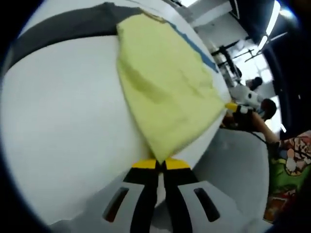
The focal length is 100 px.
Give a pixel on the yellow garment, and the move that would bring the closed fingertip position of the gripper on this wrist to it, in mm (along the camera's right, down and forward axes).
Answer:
(168,92), offset (16, -83, 30)

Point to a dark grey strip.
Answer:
[63, 29]

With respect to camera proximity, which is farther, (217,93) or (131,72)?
(217,93)

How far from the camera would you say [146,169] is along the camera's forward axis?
0.08 metres

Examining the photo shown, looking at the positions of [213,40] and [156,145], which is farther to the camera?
[213,40]

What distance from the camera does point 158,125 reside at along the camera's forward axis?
0.423ft

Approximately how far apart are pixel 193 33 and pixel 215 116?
2.222 ft

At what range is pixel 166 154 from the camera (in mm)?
116

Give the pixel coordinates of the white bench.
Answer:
(63,121)

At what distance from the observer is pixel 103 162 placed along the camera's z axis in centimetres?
8.2

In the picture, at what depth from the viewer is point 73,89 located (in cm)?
7.8

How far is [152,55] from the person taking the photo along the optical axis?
162mm

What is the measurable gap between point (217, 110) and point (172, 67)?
0.674 feet

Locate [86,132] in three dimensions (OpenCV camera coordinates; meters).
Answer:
(-0.070, 0.018, 0.080)

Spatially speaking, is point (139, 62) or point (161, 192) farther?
point (139, 62)

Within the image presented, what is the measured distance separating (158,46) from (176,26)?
13.07 inches

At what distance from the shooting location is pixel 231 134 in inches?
9.72

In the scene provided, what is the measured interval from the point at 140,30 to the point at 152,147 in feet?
0.73

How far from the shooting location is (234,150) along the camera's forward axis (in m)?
0.19

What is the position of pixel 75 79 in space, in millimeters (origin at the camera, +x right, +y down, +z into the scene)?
(-93, -38, 80)
